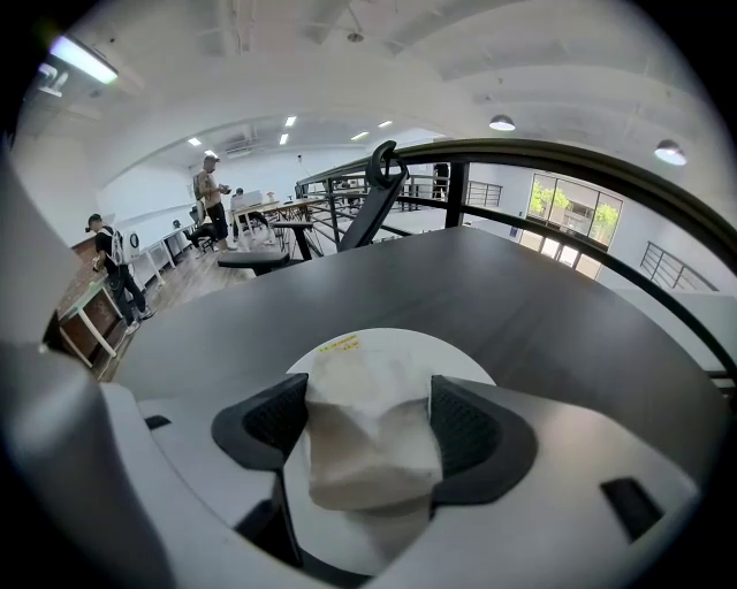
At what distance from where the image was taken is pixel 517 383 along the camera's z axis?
0.114 meters

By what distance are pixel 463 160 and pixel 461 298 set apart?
0.547m

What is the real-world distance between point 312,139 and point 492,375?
792.7 centimetres

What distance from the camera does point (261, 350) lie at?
0.506ft

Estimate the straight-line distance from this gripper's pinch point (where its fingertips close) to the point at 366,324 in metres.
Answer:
0.075

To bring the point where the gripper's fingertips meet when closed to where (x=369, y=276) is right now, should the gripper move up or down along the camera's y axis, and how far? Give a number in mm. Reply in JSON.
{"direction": "up", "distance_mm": 77}

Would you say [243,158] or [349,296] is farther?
[243,158]

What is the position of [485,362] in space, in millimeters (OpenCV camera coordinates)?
(107, 63, 134)

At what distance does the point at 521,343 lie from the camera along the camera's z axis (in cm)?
14.6

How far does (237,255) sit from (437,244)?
0.586 m

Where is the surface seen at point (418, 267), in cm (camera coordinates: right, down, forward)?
(8.1, -4.1, 27.0)

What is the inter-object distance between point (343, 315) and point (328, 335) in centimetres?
3.0

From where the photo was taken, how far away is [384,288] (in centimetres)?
22.9

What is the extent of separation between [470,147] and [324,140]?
24.360 ft

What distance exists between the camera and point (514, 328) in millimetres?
162

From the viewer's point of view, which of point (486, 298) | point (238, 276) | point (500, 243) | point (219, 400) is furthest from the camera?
point (238, 276)

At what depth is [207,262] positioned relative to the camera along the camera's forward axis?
8.660 feet

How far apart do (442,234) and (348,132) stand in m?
7.600

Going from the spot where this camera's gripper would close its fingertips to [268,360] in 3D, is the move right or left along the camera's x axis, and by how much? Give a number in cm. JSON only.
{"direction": "left", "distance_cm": 8.6}

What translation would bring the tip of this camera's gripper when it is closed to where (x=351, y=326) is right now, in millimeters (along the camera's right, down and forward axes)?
(-9, -19, 71)

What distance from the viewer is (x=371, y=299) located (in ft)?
0.690

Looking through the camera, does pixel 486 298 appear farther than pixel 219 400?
Yes

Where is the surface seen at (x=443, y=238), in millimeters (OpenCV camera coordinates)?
(174, -125, 369)

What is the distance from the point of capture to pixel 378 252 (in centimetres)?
31.7

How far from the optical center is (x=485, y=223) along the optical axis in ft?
21.592

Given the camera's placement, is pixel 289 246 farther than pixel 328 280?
Yes

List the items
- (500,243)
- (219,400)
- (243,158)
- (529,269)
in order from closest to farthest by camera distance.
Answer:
(219,400) < (529,269) < (500,243) < (243,158)
